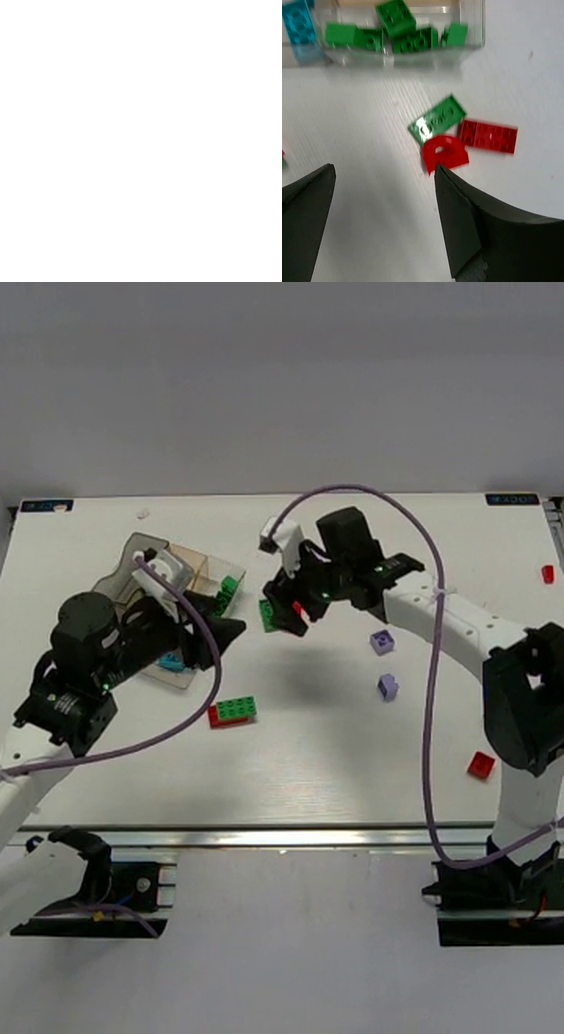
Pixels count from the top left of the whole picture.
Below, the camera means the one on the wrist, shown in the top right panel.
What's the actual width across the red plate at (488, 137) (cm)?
3.2 centimeters
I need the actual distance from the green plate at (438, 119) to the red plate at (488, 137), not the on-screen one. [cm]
5.9 centimeters
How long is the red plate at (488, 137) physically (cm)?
6.6 centimeters
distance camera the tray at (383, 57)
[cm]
24.9 centimeters
